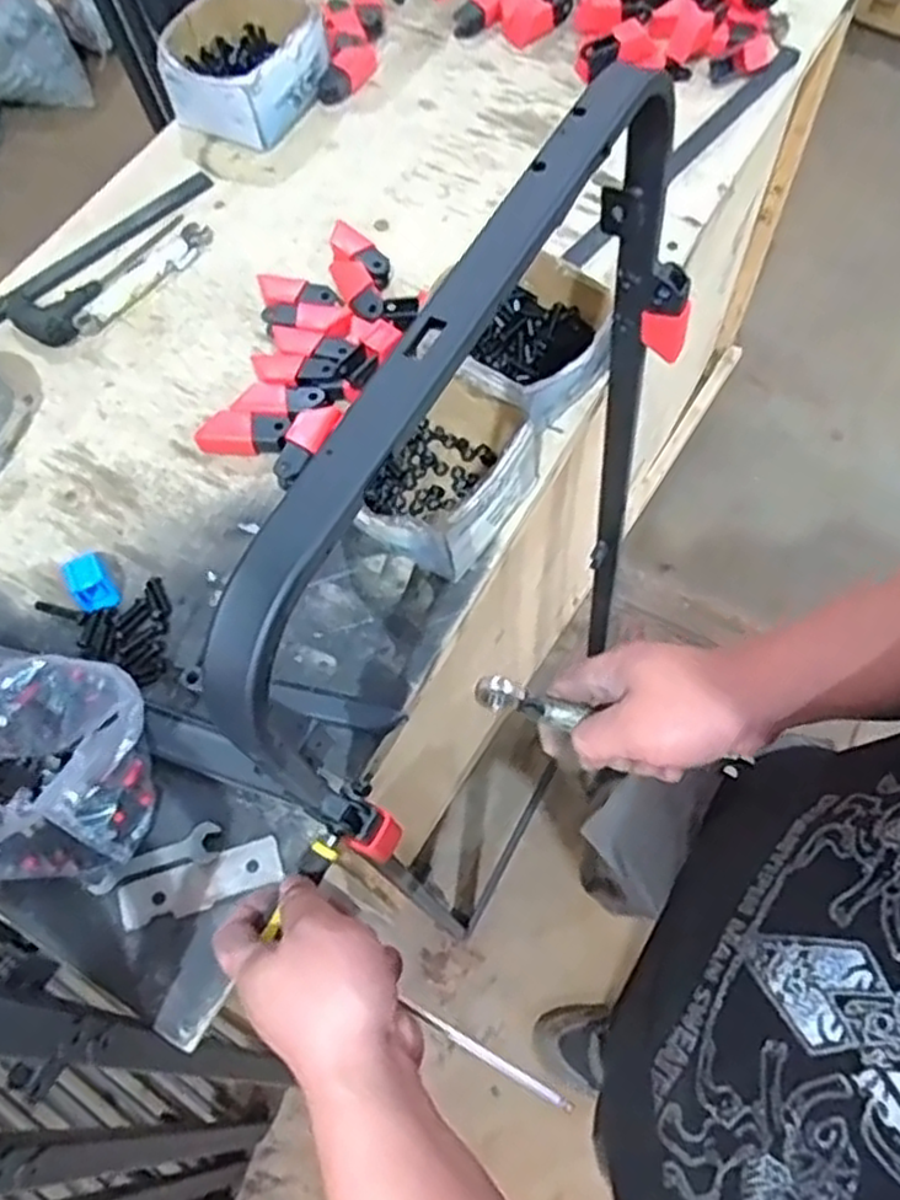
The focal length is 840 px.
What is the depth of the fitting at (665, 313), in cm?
69.9
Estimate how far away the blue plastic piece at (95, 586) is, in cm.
70.8
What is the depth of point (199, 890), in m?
0.609
